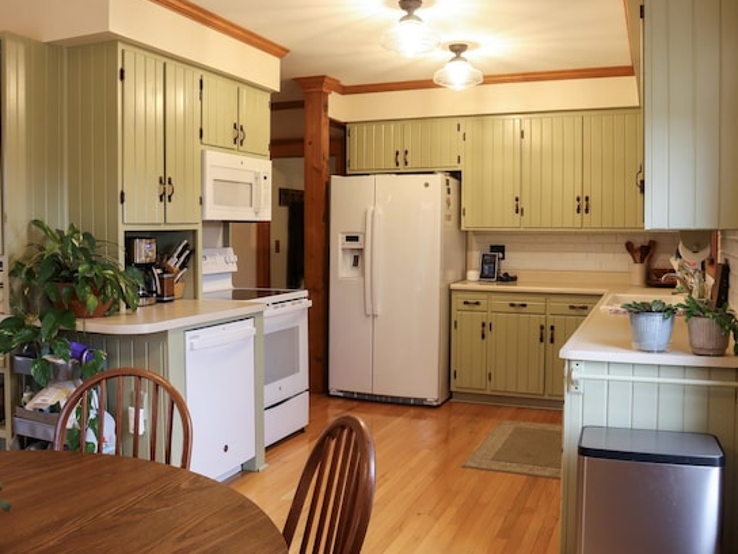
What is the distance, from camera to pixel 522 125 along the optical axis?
552 centimetres

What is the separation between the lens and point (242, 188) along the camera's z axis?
4392mm

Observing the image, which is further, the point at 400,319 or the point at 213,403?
the point at 400,319

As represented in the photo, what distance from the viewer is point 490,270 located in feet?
19.3

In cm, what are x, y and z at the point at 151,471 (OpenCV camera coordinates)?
(-50, 45, 171)

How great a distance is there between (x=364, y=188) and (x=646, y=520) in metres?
3.59

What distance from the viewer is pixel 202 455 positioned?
11.2 ft

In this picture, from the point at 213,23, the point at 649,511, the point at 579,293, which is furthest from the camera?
the point at 579,293

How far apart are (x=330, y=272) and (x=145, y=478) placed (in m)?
4.00

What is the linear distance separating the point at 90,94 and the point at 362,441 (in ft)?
9.00

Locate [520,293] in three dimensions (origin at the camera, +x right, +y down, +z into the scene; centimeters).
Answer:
(109, 12, 537)

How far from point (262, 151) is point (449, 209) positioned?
1581 millimetres

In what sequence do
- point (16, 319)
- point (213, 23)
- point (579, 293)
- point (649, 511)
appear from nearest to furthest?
point (649, 511) → point (16, 319) → point (213, 23) → point (579, 293)

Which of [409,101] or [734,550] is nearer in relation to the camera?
[734,550]

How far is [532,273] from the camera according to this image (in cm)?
592

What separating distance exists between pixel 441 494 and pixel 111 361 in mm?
1673

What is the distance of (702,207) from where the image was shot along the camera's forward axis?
2.54m

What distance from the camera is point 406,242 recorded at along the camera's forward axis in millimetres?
5383

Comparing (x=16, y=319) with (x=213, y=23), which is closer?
(x=16, y=319)

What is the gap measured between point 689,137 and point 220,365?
2.25 meters

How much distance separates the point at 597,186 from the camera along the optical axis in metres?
5.38

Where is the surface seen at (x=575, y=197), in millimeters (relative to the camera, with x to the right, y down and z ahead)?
(1510, -580, 5433)

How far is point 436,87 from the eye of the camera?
5690 mm
